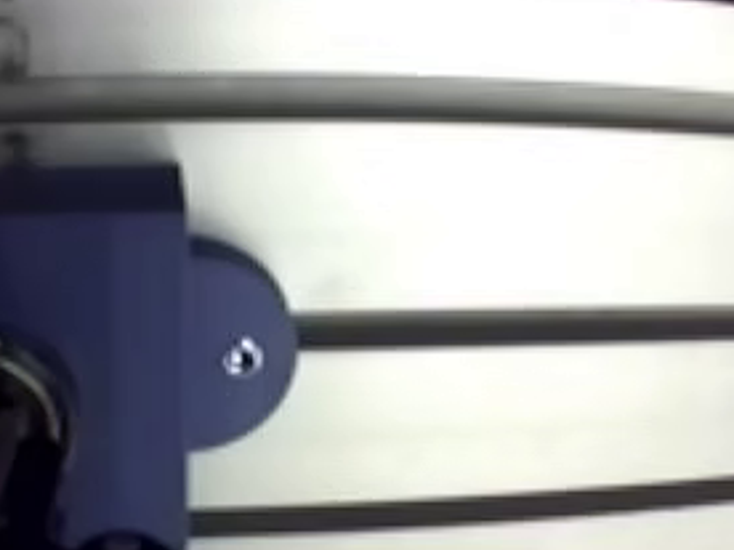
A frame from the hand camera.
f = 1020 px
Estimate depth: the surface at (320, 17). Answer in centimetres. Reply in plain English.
The surface at (320, 17) appears at a camera distance of 18.5 cm.
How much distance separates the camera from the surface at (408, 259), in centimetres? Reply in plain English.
In camera coordinates, the surface at (408, 259) has a depth of 20.9 cm.
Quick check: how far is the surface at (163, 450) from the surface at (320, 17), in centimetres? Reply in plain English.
In the real scene, the surface at (163, 450) and the surface at (320, 17) are separated by 8.6 cm, point to point.
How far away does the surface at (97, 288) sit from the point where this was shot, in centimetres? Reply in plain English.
From the lens, the surface at (97, 288) is about 17.3 cm away.
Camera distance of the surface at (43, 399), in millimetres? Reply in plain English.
The z-distance from the camera to the surface at (43, 399) is 170 mm.
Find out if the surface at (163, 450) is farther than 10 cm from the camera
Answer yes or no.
yes
